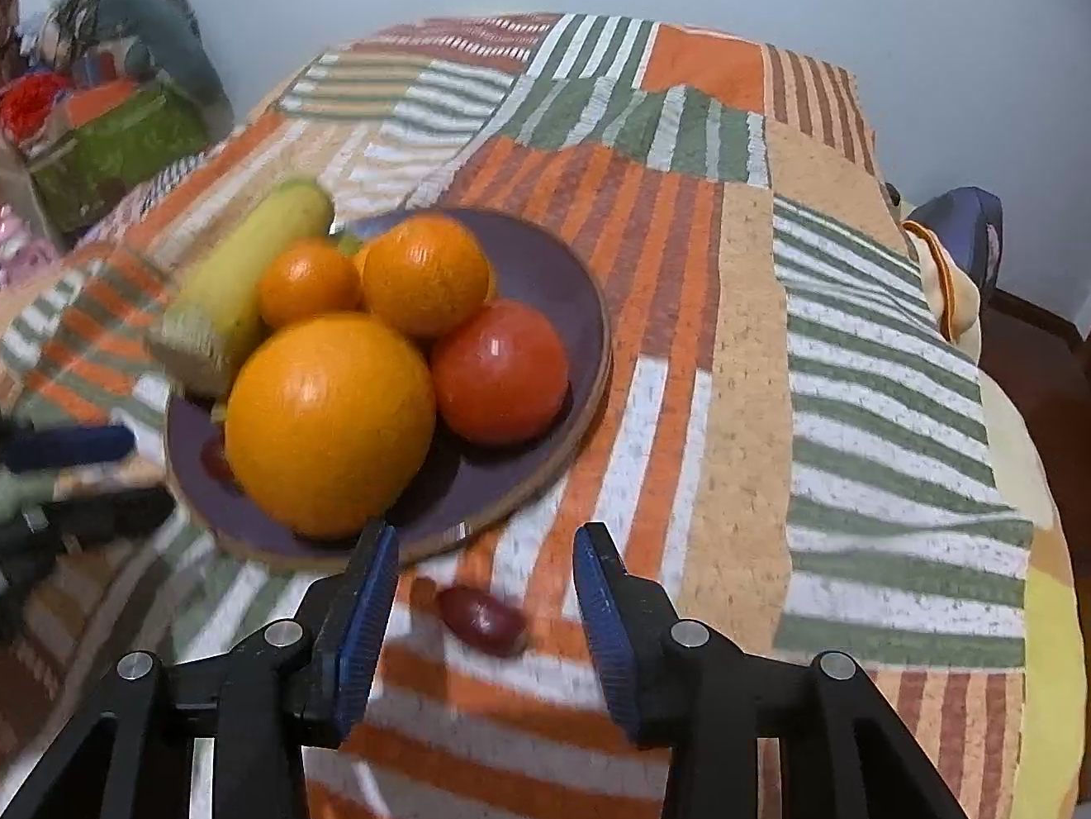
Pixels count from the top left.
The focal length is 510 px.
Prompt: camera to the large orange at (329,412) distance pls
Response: about 0.126 m

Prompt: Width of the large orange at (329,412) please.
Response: about 0.058 m

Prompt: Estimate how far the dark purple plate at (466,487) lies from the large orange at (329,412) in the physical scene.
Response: about 0.056 m

